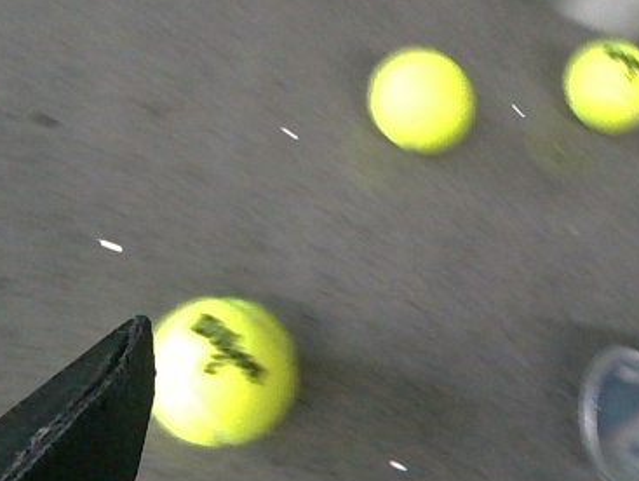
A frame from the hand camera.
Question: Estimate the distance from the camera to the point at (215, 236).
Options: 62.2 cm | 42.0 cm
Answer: 42.0 cm

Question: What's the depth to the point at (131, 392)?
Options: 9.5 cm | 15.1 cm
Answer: 9.5 cm

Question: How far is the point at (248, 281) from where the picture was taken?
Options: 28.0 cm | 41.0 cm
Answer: 41.0 cm

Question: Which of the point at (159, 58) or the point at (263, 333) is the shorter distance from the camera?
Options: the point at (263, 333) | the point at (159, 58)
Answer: the point at (263, 333)

